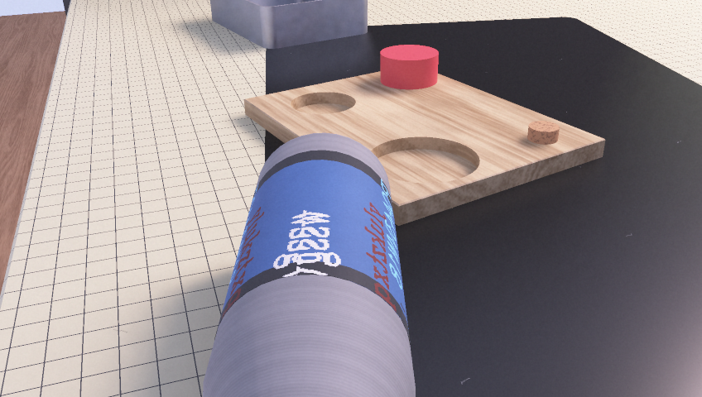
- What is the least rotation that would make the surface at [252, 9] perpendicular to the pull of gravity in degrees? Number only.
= 89
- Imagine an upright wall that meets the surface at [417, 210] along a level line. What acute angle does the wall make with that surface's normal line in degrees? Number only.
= 90
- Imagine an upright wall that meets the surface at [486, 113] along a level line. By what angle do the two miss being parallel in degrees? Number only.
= 90
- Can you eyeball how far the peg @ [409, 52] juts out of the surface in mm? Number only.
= 17
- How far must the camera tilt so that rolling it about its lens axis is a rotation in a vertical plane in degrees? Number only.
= 28
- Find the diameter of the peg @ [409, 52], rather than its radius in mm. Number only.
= 35
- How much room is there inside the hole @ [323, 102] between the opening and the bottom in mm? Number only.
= 7
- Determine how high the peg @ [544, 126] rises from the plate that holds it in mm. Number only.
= 6
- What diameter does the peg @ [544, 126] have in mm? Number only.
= 14
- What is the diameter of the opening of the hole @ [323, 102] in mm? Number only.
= 37
